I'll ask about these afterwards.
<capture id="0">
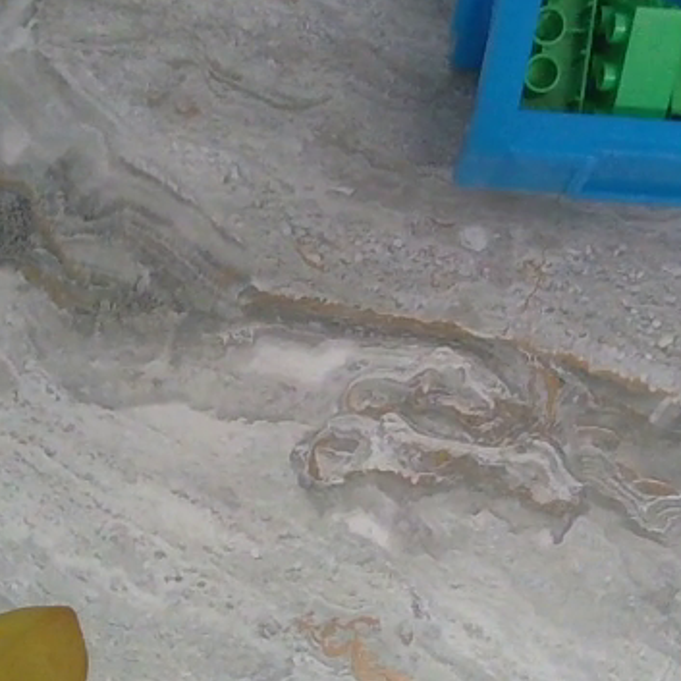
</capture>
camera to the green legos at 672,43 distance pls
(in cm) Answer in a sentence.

In this image, the depth of the green legos at 672,43 is roughly 25cm.

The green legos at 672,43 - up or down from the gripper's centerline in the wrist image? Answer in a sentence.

For pointing at the green legos at 672,43, the required shift in the wrist image is up.

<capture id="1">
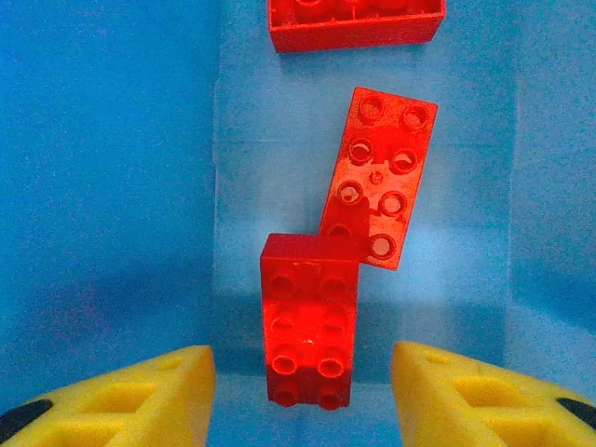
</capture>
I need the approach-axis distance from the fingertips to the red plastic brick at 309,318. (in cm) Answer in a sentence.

Along where the gripper points, the separation between its tips and the red plastic brick at 309,318 is 3cm.

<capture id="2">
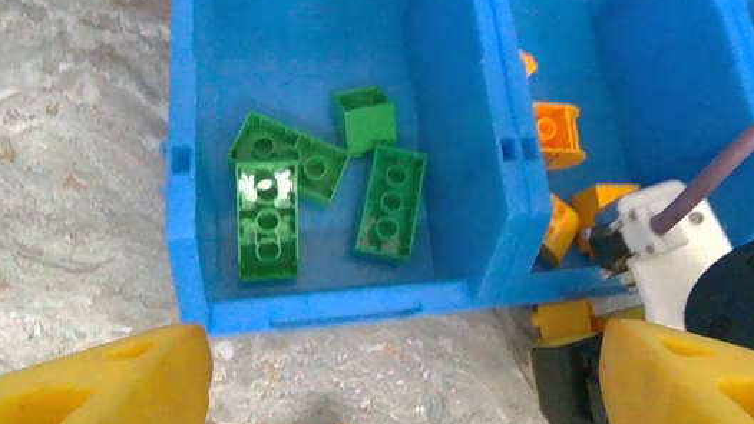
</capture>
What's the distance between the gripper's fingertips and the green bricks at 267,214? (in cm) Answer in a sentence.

Measured from the fingertips, the green bricks at 267,214 are 22cm away.

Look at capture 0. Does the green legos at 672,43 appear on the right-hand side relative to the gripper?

Yes.

